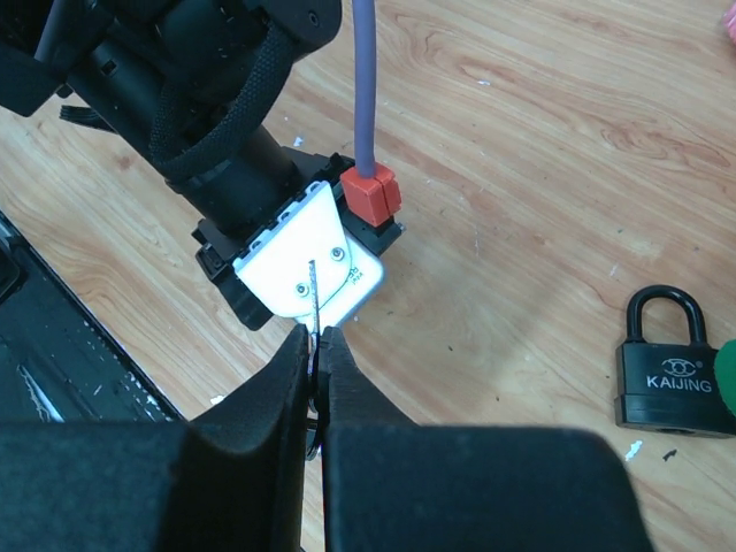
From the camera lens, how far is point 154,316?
0.39 metres

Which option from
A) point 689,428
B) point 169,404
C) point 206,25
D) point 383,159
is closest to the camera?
point 206,25

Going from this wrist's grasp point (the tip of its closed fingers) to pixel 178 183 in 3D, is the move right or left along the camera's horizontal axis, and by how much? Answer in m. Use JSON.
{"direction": "left", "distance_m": 0.074}

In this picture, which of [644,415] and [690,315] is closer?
[644,415]

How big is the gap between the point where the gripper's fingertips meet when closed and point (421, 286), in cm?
21.7

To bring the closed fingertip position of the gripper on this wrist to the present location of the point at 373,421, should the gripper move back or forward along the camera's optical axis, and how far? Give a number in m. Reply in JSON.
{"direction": "back", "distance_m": 0.072}

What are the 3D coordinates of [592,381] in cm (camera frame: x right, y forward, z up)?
(14.1, 31.8, -6.6)

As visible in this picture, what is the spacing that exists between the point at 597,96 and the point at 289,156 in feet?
0.85

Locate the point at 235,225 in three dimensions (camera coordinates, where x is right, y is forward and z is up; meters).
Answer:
(-0.068, 0.248, 0.025)

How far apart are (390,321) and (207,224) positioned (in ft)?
0.47

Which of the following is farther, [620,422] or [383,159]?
[383,159]

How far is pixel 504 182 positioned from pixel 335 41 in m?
0.21

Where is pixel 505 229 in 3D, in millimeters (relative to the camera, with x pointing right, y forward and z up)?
(98, 362, 34)

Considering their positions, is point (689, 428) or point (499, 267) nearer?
point (689, 428)

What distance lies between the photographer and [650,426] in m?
0.28

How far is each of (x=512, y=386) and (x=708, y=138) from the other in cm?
22.3

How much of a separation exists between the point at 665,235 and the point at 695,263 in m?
0.03

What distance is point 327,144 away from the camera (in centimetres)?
41.6

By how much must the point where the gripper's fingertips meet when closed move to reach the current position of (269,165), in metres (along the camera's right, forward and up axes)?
(-0.034, 0.091, 0.073)

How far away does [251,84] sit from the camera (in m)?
0.18

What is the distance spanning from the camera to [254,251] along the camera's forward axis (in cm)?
21.8

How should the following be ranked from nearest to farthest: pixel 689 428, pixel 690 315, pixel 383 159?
pixel 689 428 → pixel 690 315 → pixel 383 159

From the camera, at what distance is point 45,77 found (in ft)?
0.57

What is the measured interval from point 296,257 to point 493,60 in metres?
0.30

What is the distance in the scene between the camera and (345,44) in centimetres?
44.8

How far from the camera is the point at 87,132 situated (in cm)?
47.7

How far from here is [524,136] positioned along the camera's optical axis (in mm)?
383
